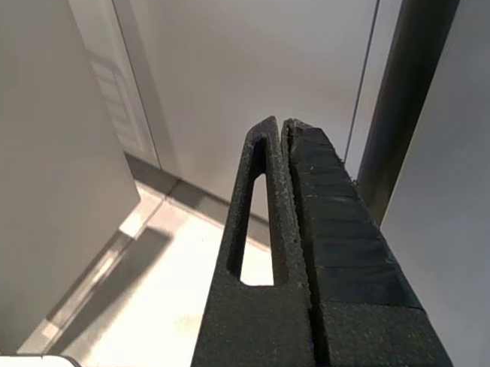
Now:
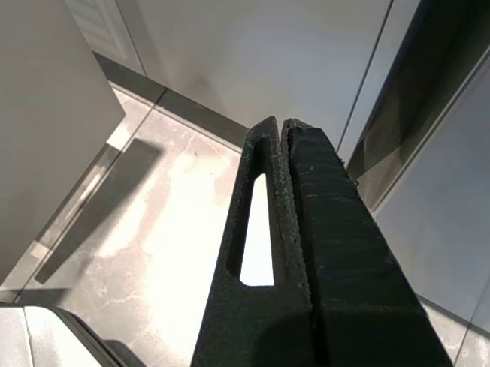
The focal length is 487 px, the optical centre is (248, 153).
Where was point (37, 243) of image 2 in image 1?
[48, 322]
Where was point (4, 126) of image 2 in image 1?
[40, 194]
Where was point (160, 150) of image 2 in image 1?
[169, 237]
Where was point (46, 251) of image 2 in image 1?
[56, 330]
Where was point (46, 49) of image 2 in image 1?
[83, 132]
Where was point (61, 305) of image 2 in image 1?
out of view
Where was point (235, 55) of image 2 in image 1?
[239, 140]
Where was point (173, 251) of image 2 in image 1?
[178, 331]
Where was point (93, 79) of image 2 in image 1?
[116, 164]
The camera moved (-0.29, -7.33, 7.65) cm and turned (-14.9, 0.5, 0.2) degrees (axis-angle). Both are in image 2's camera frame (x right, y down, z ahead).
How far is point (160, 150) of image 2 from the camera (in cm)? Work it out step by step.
Same point in image 1: (169, 237)
Lens distortion: small
With the camera's turn undone = (169, 237) rotated by (14.9, -0.5, -0.2) degrees = (166, 110)
Shift in y = 110 - 150 = -40 px
Pixels from centre = 110 - 153 = -43 px
Depth = (focal length · move down - pixels from centre · move ahead) / shift = (487 · (-7.33) - (-43) · 7.65) / (-40) = (-3569.71 - (-328.95)) / (-40) = -3240.76 / (-40) = 81.0 cm
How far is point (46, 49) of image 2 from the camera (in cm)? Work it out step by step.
Same point in image 1: (83, 132)
Lens distortion: small
With the camera's turn undone = (83, 132) rotated by (14.9, -0.5, -0.2) degrees = (70, 1)
Shift in y = 1 - 49 = -48 px
Pixels from centre = 1 - 153 = -152 px
Depth = (focal length · move down - pixels from centre · move ahead) / shift = (487 · (-7.33) - (-152) · 7.65) / (-48) = (-3569.71 - (-1162.8)) / (-48) = -2406.91 / (-48) = 50.1 cm
